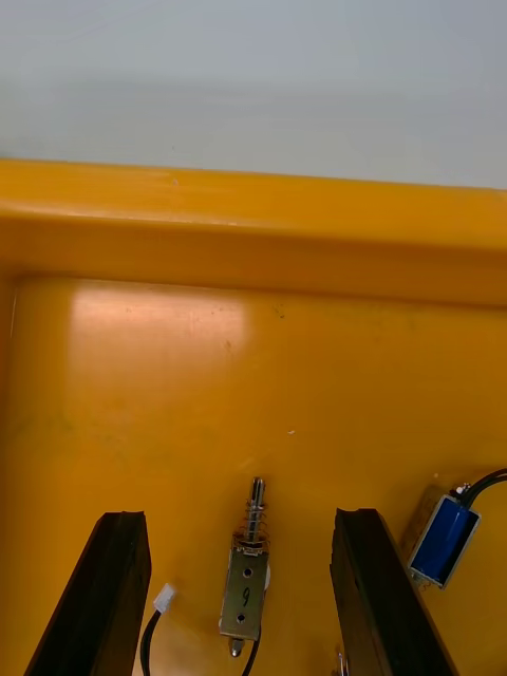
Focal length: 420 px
Which is further off, pixel (247, 256) or pixel (76, 322)?
Pixel (76, 322).
Which is further off, pixel (165, 235) or pixel (475, 375)?
Pixel (475, 375).
What's the camera's distance to pixel (289, 448)?
162 mm.
Please give distance of pixel (289, 448) from pixel (475, 375).
78 mm.
Measure how far pixel (446, 503) and pixel (165, 235) are from each other.
133 mm.
